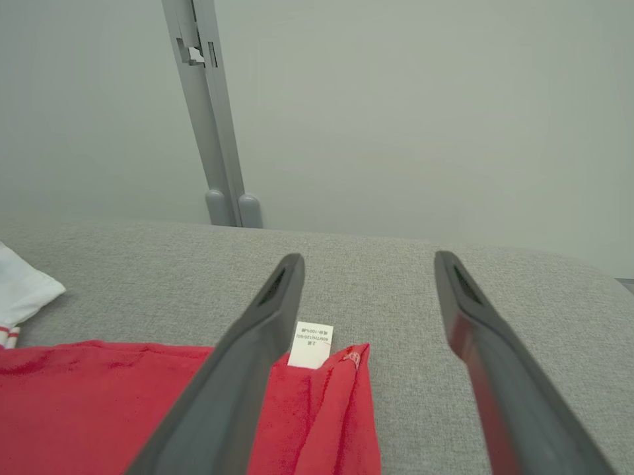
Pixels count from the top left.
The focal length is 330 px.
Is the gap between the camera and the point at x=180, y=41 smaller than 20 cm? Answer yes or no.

No

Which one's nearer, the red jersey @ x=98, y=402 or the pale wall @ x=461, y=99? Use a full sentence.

Looking at the red jersey @ x=98, y=402 and the pale wall @ x=461, y=99, what sits nearer the lens is the red jersey.

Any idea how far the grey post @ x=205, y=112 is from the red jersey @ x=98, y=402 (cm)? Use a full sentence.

The Euclidean distance from the grey post @ x=205, y=112 to the red jersey @ x=98, y=402 measures 50.5 cm.

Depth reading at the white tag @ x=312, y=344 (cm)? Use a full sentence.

The z-distance from the camera to the white tag @ x=312, y=344 is 23.1 cm.

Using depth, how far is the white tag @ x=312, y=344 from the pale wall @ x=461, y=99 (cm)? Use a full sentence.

In the real scene, the white tag @ x=312, y=344 and the pale wall @ x=461, y=99 are separated by 46.7 cm, point to point.

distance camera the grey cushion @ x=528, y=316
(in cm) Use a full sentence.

Looking through the camera, the grey cushion @ x=528, y=316 is about 26.3 cm away.

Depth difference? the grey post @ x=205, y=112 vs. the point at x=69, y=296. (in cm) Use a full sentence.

The grey post @ x=205, y=112 sits deeper in the scene than the point at x=69, y=296, by 31.2 cm.

